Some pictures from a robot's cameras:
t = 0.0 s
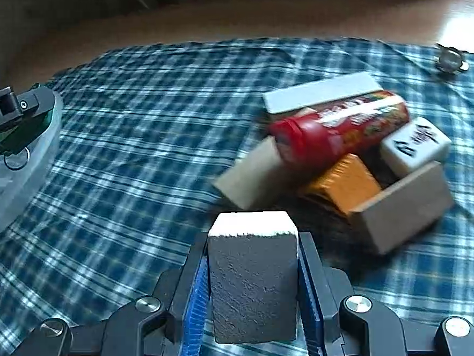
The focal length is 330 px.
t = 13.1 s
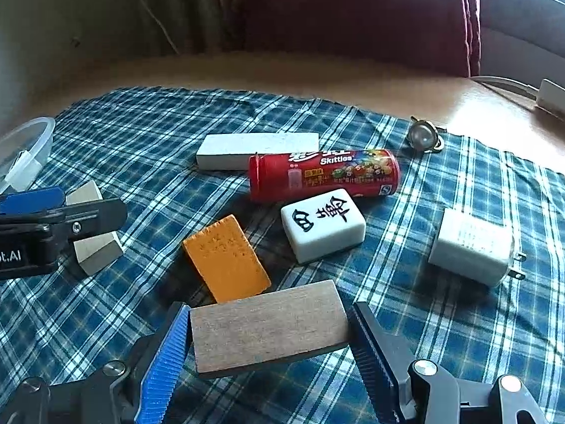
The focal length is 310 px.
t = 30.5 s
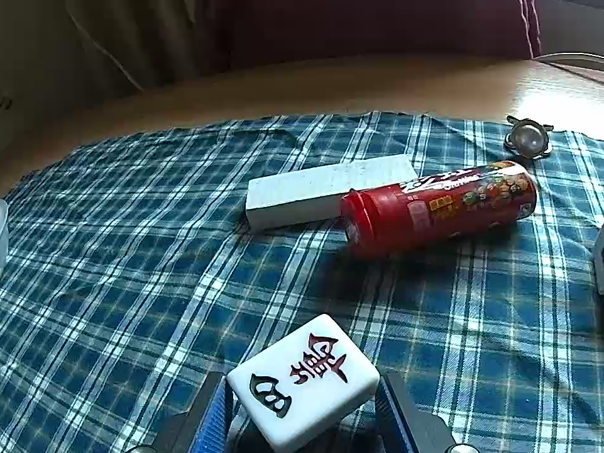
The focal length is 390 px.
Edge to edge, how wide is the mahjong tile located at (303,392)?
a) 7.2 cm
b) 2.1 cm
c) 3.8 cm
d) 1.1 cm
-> c
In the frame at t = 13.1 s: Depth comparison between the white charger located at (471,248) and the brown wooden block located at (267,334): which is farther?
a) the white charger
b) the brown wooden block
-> a
